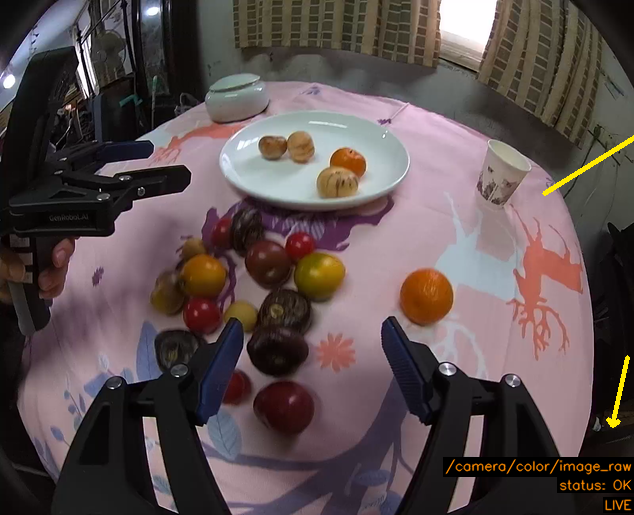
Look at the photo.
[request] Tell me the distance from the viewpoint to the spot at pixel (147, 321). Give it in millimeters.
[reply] about 191 mm
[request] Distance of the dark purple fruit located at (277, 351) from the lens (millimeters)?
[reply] about 156 mm
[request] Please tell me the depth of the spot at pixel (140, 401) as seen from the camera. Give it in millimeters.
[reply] about 57 mm
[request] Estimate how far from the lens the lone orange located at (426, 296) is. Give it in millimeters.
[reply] about 171 mm
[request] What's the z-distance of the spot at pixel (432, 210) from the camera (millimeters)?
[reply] about 271 mm
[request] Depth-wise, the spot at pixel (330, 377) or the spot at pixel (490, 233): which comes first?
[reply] the spot at pixel (330, 377)
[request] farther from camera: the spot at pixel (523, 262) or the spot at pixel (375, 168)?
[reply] the spot at pixel (375, 168)
